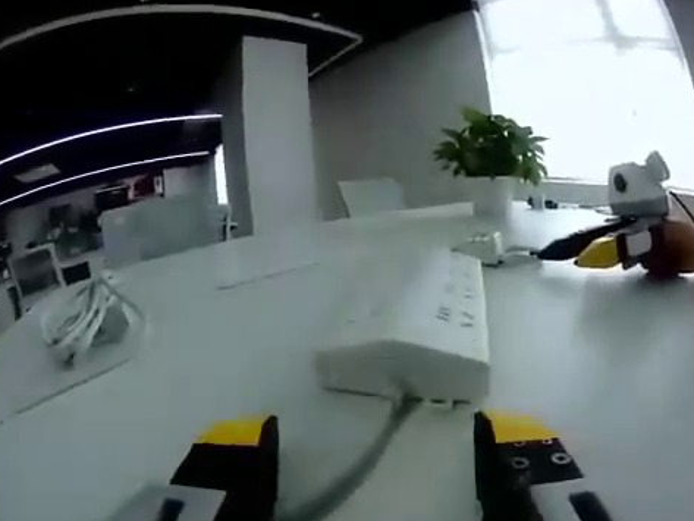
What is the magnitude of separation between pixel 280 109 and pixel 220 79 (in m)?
0.933

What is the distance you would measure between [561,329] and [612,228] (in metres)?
0.208

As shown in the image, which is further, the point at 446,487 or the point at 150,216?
the point at 150,216

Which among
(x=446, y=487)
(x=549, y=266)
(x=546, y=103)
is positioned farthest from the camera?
(x=546, y=103)

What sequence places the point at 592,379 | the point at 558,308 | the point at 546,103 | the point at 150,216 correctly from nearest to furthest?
1. the point at 592,379
2. the point at 558,308
3. the point at 150,216
4. the point at 546,103

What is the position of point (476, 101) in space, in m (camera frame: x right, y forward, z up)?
(1.011, 2.105, 1.288)

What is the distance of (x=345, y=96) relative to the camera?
124.00 inches

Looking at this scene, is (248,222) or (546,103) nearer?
(546,103)

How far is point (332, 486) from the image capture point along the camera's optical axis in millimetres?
94

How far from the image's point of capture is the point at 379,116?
9.424ft

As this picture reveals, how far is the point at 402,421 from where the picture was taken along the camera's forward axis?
12.7 cm

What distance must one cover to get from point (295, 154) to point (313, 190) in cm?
37.9

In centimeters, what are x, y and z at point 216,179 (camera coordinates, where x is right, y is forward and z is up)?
(-219.1, 474.7, 134.9)

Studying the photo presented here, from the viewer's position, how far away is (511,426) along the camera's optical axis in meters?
0.084

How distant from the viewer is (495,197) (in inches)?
33.19

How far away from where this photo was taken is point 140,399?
150mm

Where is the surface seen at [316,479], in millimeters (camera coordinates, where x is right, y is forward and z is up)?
(-14, 98, -84)

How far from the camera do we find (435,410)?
131 millimetres

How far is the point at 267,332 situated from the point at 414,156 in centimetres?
272.8

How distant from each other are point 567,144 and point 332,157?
2533mm

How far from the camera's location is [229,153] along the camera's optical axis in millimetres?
2774

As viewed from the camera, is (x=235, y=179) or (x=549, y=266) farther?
(x=235, y=179)

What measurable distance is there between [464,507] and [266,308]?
10.06 inches
